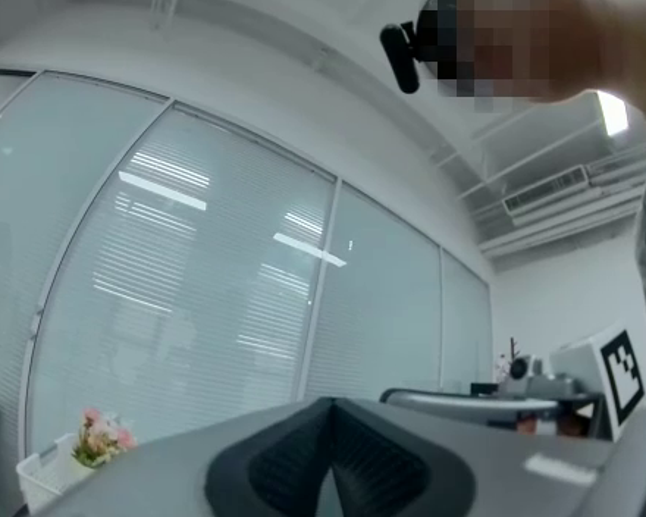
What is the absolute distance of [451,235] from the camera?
1980 millimetres

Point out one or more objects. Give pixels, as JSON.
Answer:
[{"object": "flowers", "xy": [103, 435]}]

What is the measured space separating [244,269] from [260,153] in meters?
0.714

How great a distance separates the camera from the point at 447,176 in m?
2.383

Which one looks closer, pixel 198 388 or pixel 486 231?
pixel 198 388

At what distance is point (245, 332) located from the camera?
34.35 inches

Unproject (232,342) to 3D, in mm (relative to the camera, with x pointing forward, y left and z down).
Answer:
(831, 377, 344)

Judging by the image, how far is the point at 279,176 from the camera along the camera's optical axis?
1.238m

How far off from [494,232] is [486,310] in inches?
40.26

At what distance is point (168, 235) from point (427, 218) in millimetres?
1874

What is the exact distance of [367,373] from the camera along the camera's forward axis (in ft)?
3.521

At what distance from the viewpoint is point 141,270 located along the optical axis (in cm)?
74.0

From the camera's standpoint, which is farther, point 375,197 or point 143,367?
point 375,197

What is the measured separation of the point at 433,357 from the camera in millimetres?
1367

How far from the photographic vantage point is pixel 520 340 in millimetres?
1763

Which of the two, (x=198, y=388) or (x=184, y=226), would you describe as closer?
(x=198, y=388)

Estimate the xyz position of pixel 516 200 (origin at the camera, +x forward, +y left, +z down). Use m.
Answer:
(1.841, -1.937, -0.648)

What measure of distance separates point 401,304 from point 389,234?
0.494m
